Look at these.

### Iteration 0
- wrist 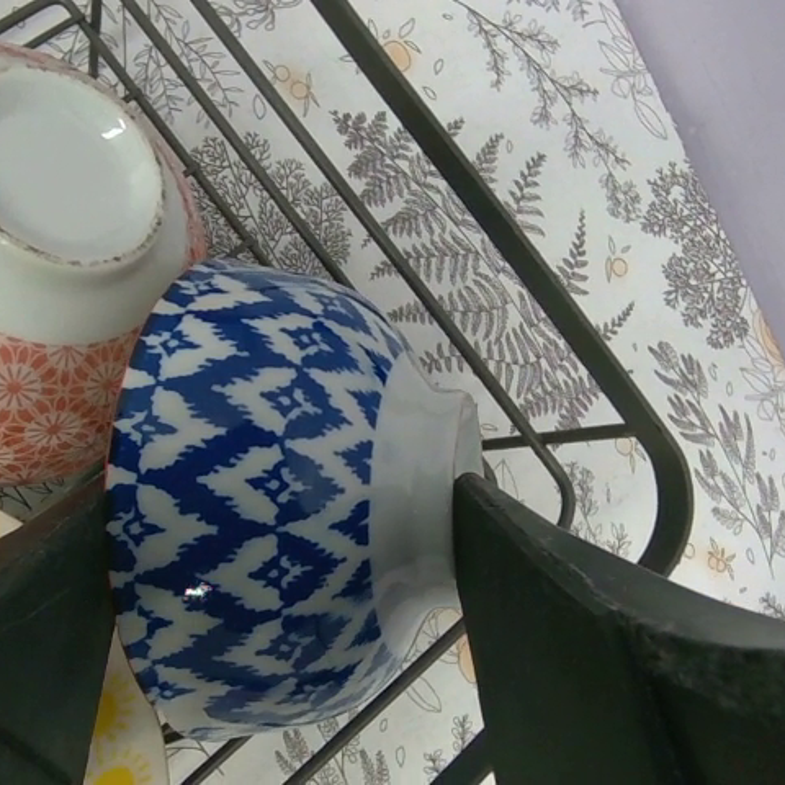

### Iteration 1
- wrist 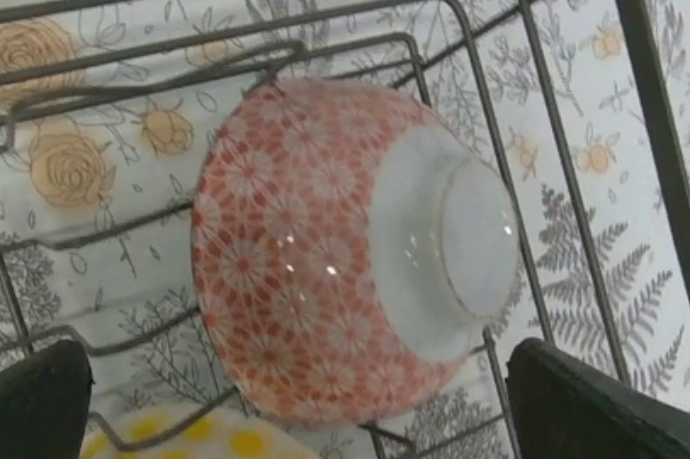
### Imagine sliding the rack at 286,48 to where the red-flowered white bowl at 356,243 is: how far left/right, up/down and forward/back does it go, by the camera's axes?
2.0 cm to the right; 8.2 cm down; 10.6 cm back

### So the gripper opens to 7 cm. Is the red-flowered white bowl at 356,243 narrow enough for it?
No

